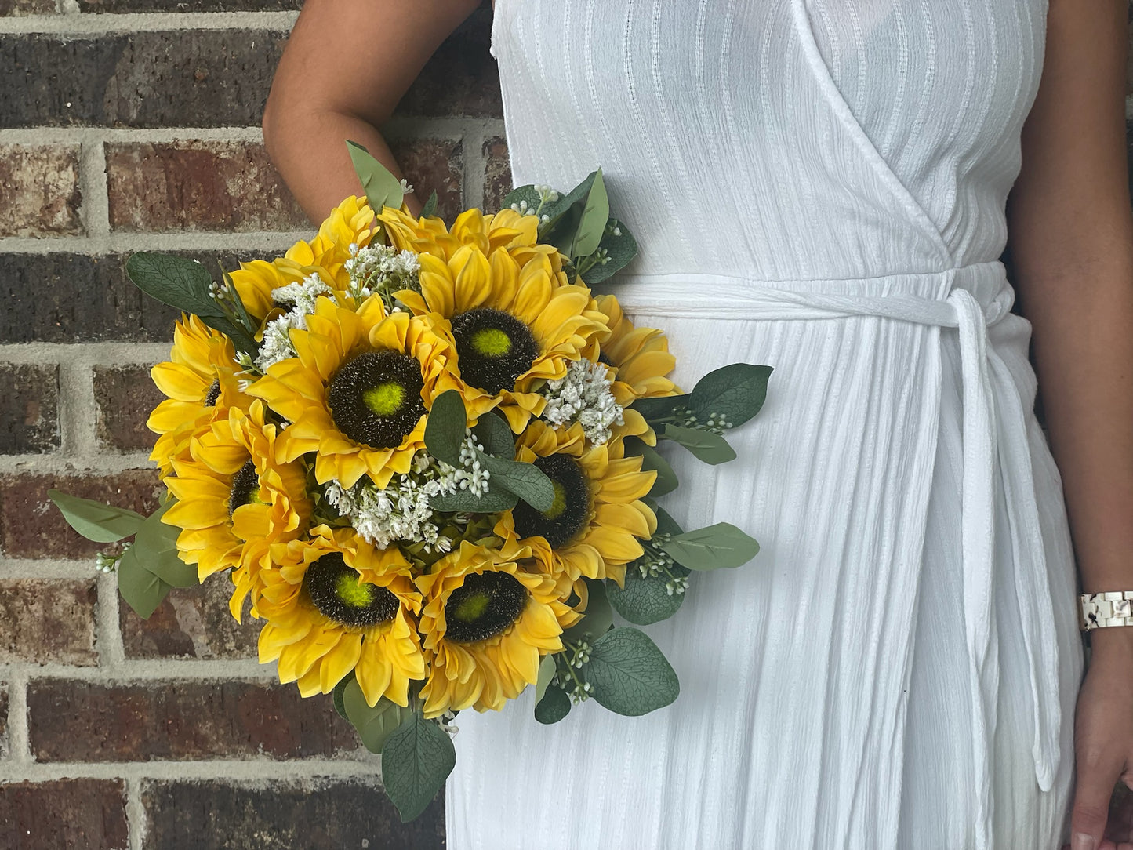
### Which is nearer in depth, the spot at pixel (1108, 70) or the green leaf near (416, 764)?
Closer: the green leaf near (416, 764)

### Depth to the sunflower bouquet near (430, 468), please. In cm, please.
Depth: 62.1 centimeters.

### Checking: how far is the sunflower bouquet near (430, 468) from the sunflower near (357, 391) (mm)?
I get 59 millimeters.

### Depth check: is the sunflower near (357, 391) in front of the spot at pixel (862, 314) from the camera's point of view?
Yep.

